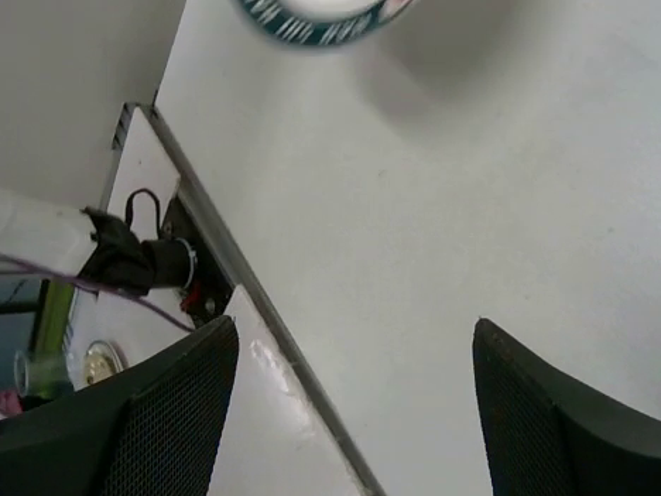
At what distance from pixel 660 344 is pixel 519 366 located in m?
0.254

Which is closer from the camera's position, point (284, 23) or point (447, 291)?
point (284, 23)

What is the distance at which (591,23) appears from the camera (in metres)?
0.336

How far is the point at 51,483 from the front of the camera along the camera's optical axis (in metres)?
0.067

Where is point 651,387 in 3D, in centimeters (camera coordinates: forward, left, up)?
(30.4, -18.8, -8.2)

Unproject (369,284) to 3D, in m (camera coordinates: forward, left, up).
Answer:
(0.489, -0.035, -0.033)

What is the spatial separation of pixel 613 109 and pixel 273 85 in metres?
0.375

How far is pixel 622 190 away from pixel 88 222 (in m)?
0.528

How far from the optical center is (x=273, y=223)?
60.5 centimetres

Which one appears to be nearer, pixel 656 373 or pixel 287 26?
pixel 656 373

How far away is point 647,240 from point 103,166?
0.870m

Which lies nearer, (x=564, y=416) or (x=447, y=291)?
(x=564, y=416)

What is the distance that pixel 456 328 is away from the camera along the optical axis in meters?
0.414

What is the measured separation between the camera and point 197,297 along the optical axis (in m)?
0.718

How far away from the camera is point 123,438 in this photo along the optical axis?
0.278ft

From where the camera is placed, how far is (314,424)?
0.541 meters

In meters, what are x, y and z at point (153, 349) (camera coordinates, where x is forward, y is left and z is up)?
(0.846, 0.263, -0.153)

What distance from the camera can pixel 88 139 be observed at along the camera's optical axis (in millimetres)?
916

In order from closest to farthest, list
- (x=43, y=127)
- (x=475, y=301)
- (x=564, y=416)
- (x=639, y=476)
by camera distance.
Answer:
(x=639, y=476) → (x=564, y=416) → (x=475, y=301) → (x=43, y=127)

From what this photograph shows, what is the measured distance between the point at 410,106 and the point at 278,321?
272 millimetres

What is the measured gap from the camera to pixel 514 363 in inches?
4.11

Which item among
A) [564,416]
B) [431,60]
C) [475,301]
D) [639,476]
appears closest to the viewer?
[639,476]

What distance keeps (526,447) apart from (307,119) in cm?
49.8
